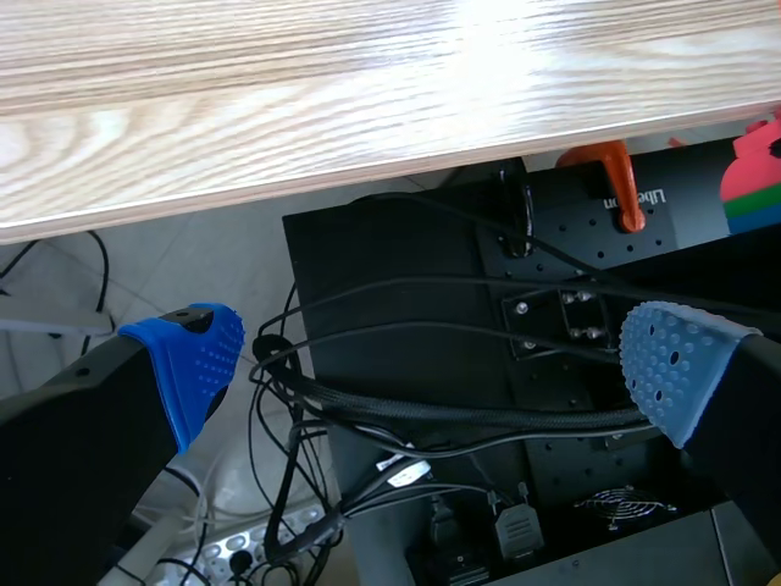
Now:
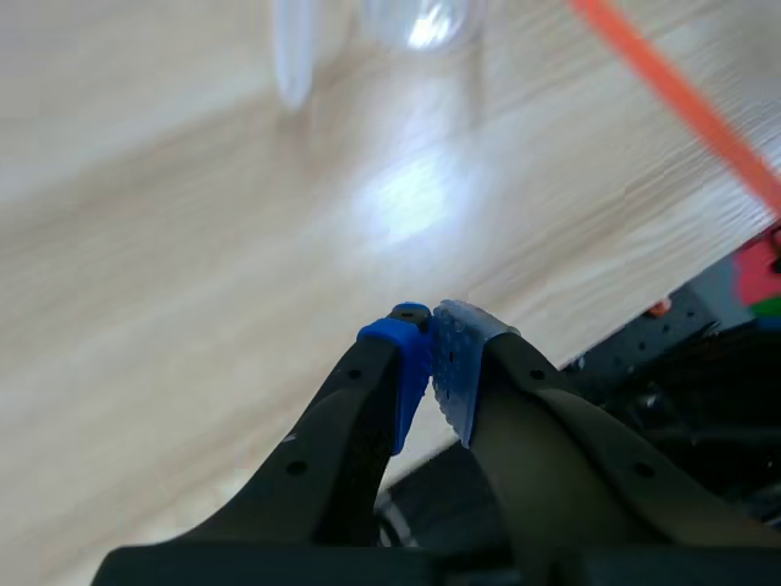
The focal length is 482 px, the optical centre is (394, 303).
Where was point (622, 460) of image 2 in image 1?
on the gripper
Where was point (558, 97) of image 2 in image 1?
out of view
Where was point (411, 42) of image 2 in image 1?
out of view
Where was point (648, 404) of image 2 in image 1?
[583, 300]
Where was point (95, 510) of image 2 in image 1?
out of view
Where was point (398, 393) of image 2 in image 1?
on the gripper
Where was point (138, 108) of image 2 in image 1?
out of view
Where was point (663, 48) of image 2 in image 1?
out of view
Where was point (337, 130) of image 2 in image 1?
out of view
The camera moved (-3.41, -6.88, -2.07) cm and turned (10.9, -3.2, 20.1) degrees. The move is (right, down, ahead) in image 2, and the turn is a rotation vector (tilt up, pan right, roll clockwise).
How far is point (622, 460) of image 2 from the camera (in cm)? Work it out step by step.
Same point in image 1: it moves with the camera, so can't triangulate
Depth ≈ 6.8 cm
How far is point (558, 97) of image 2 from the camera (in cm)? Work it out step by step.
Same point in image 1: out of view, so can't triangulate
Depth ≈ 25.7 cm
